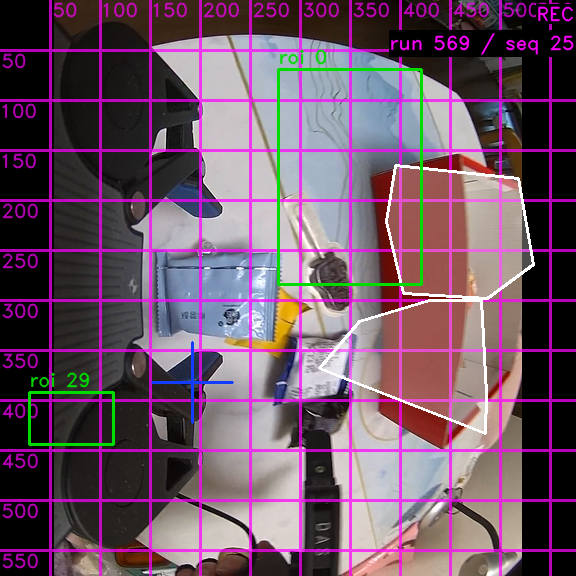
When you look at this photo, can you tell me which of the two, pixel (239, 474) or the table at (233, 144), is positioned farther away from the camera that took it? pixel (239, 474)
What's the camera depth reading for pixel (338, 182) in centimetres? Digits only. 23.8
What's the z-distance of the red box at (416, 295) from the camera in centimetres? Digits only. 22.4
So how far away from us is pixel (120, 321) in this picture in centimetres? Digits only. 5.4
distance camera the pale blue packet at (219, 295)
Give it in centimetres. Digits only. 14.7
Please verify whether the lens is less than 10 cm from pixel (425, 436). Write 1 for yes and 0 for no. 0
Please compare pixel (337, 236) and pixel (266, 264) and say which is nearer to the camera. pixel (266, 264)
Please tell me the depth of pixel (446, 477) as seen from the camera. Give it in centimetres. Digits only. 50.2
